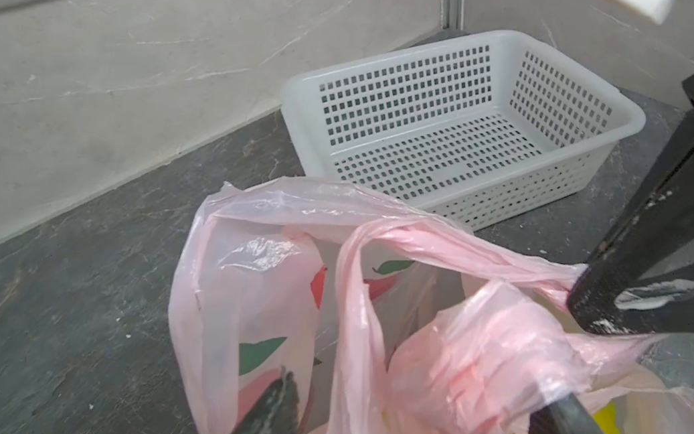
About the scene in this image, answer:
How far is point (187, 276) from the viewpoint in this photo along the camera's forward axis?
0.202 m

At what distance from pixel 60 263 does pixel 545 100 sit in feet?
1.936

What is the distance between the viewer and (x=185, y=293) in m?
0.201

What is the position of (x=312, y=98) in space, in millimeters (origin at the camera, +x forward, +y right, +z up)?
(565, -41, 142)

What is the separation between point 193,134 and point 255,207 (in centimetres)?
51.0

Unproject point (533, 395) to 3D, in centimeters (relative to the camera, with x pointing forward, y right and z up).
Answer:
(8.7, 3.6, -3.2)

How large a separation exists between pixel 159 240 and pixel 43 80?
215 mm

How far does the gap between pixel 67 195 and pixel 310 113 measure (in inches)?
12.18

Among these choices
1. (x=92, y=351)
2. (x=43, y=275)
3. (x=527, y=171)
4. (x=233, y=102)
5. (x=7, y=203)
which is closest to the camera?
(x=527, y=171)

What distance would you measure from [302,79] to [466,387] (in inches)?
19.78

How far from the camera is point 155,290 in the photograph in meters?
0.489

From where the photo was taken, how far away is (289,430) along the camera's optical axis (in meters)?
0.095

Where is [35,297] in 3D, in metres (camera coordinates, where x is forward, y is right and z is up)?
(0.502, -0.296, -0.067)

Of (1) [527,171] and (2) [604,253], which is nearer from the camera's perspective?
(2) [604,253]

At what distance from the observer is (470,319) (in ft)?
0.332

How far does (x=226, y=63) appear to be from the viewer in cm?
66.3

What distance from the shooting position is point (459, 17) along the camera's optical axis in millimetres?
909

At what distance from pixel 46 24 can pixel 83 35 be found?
1.36 inches

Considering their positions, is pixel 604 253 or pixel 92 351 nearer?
pixel 604 253

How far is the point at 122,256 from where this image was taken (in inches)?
20.73

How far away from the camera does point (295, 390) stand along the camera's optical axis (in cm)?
9.9

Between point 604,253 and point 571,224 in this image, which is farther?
point 571,224

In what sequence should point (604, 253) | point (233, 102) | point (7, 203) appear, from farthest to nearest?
1. point (233, 102)
2. point (7, 203)
3. point (604, 253)
